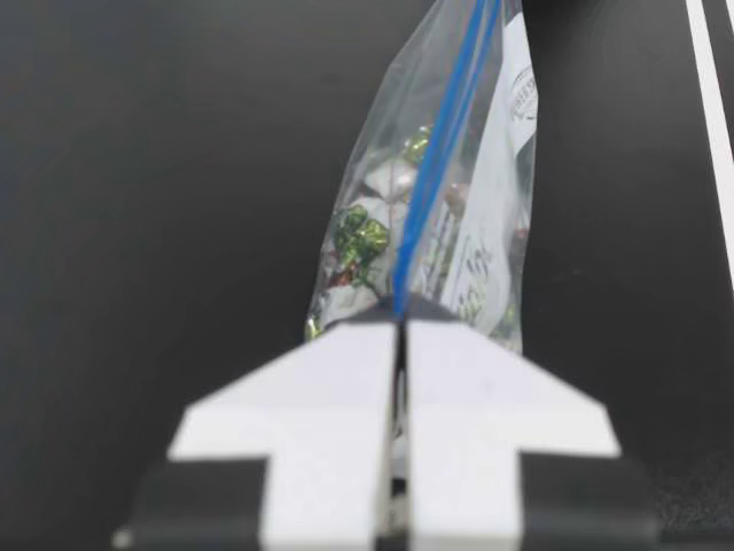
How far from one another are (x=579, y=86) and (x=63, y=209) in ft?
0.894

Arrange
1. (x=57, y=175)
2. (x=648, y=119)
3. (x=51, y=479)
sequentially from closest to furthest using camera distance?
(x=51, y=479)
(x=57, y=175)
(x=648, y=119)

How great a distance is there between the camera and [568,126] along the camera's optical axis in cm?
38.7

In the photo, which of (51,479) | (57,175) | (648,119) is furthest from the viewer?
(648,119)

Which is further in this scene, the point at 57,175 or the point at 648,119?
the point at 648,119

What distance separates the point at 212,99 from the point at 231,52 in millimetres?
33

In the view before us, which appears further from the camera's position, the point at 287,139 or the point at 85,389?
the point at 287,139

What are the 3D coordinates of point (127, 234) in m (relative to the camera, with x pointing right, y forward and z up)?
(-0.109, 0.304, 0.015)

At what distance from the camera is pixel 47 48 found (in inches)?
13.86

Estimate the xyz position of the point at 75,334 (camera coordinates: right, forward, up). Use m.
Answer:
(-0.120, 0.278, -0.024)

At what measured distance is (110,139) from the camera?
12.94 inches

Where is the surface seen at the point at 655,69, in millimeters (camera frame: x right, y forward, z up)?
(152, 420, 116)

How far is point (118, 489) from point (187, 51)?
21.6cm

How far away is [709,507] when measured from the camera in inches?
11.09

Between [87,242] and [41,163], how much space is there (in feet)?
0.157

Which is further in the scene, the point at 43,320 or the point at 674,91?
the point at 674,91

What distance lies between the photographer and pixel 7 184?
30.9 cm

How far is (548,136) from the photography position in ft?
1.252

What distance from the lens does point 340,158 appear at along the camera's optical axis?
1.112ft

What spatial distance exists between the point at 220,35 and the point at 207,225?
11.7cm

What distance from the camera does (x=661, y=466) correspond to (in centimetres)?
28.9

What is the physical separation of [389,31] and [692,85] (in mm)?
176

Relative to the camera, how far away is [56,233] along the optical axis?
0.300m
